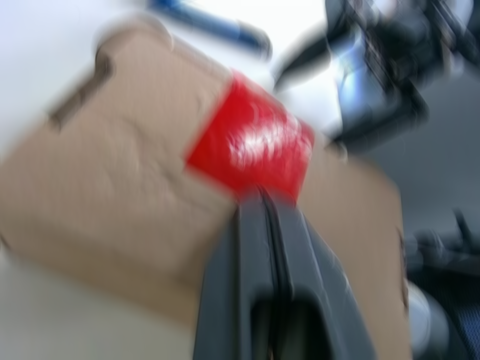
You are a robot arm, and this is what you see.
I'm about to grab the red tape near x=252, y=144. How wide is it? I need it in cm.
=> 5 cm
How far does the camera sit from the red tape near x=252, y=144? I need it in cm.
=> 12 cm
